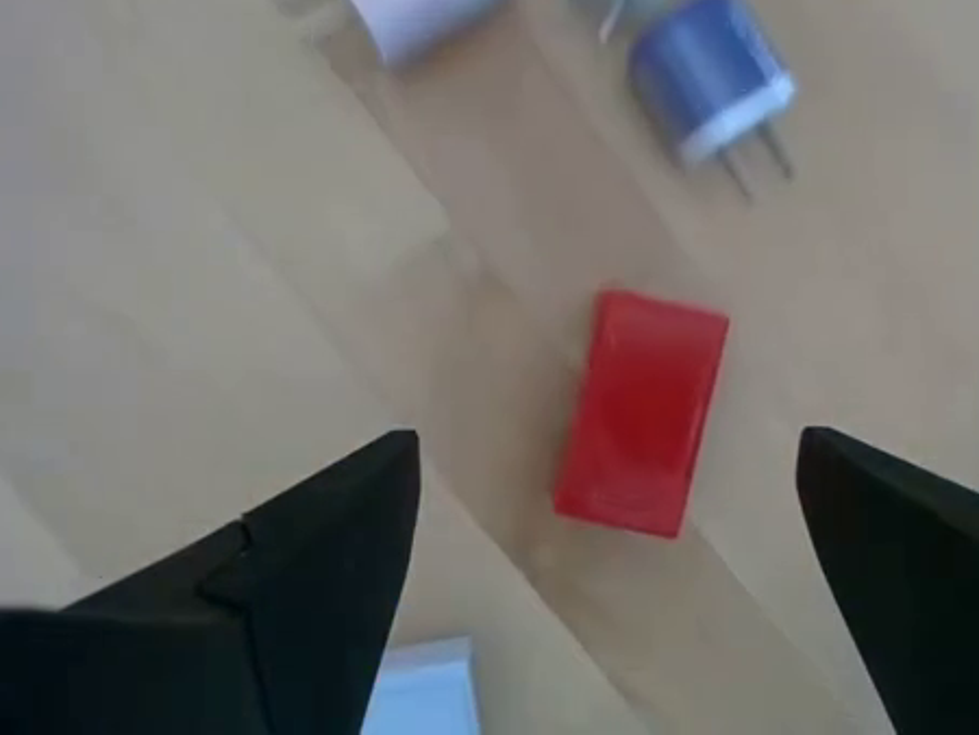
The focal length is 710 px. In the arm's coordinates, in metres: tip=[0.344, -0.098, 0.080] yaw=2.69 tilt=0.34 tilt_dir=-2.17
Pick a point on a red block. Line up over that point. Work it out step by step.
Red block: at (638, 409)
Where the gripper would land: (576, 402)
Gap right in the picture ≈ 0.017 m
Gap up in the picture ≈ -0.002 m
Picture right, in the arm's axes = (cos(yaw), sin(yaw)) = (cos(2.69), sin(2.69)) = (-0.900, 0.436)
Picture up, in the arm's axes = (-sin(yaw), cos(yaw)) = (-0.436, -0.900)
Move = gap right × picture right + gap up × picture up = 0.017 × (-0.900, 0.436) + (-0.002) × (-0.436, -0.900) = (-0.014, 0.009) m
New position = tip + move = (0.344, -0.098) + (-0.014, 0.009) = (0.330, -0.089) m
Distance to move = √((-0.014)² + 0.009²) = 0.017 m
Lined up to begin with (within 0.02 m)? 0.017 < 0.02, so yes
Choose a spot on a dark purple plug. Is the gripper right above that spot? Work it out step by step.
Dark purple plug: at (712, 66)
Where the gripper would land: (576, 402)
Gap right in the picture ≈ 0.031 m
Gap up in the picture ≈ 0.084 m
Picture right, in the arm's axes = (cos(yaw), sin(yaw)) = (cos(2.69), sin(2.69)) = (-0.900, 0.436)
Picture up, in the arm's axes = (-sin(yaw), cos(yaw)) = (-0.436, -0.900)
Move = gap right × picture right + gap up × picture up = 0.031 × (-0.900, 0.436) + 0.084 × (-0.436, -0.900) = (-0.065, -0.062) m
New position = tip + move = (0.344, -0.098) + (-0.065, -0.062) = (0.279, -0.160) m
Distance to move = √((-0.065)² + (-0.062)²) = 0.090 m
Lined up (within 0.02 m)? 0.090 ≥ 0.02, so no
